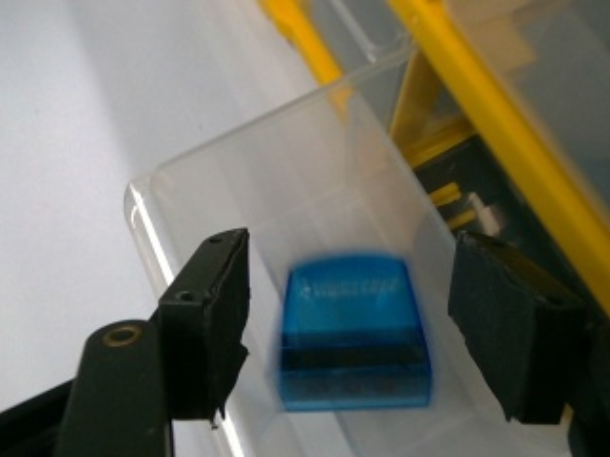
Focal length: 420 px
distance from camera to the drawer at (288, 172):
9.1 inches
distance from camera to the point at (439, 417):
7.5 inches
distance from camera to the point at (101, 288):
8.7 inches
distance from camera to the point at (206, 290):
2.9 inches
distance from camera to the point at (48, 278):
8.8 inches
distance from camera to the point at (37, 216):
9.3 inches
